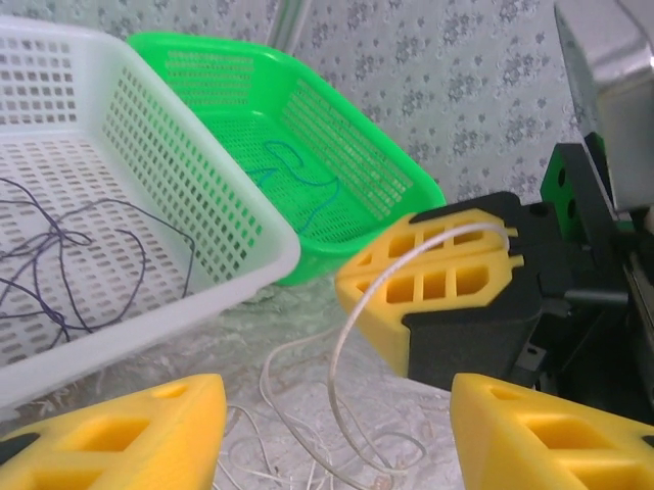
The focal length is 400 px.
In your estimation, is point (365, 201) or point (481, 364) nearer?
point (481, 364)

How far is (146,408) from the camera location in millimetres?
73

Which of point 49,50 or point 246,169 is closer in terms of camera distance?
point 49,50

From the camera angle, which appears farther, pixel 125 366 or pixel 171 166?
pixel 171 166

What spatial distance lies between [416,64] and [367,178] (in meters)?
0.260

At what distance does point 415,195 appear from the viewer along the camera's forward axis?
50.2 centimetres

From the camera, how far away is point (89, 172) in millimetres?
404

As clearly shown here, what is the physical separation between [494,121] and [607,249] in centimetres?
57.3

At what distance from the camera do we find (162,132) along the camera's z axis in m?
0.380

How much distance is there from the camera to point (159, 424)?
2.67 inches

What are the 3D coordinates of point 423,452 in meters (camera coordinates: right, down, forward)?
(0.080, 0.180, 0.346)

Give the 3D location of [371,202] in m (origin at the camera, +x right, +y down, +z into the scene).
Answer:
(0.054, -0.059, 0.547)

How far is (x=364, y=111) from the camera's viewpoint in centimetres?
75.4

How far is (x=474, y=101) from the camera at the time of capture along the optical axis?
63.0 centimetres

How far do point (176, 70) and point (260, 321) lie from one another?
0.347m

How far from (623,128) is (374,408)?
32.9 cm

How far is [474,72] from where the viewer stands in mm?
616
